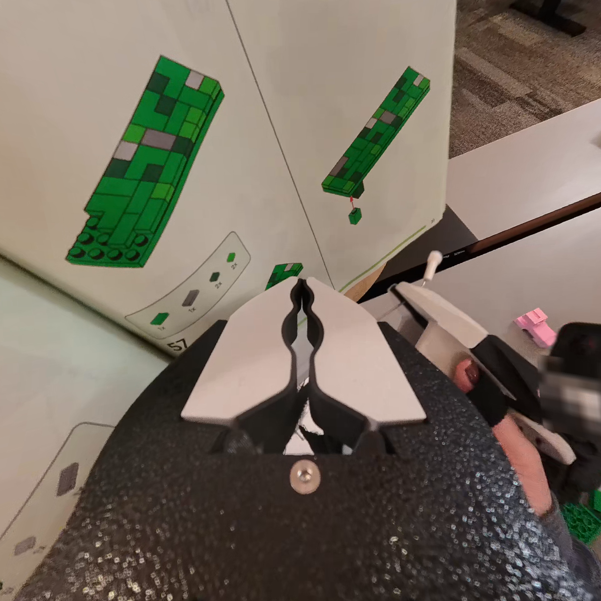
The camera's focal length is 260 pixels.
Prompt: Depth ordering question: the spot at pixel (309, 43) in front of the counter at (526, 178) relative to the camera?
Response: Yes.

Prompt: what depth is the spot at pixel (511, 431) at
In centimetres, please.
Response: 15.6cm.

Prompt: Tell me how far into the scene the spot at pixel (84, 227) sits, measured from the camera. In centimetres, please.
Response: 7.1cm.

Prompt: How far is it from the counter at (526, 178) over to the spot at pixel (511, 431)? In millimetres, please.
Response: 407mm.

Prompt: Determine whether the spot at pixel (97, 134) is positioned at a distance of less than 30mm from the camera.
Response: No.

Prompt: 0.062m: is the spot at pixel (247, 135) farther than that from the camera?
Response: Yes.

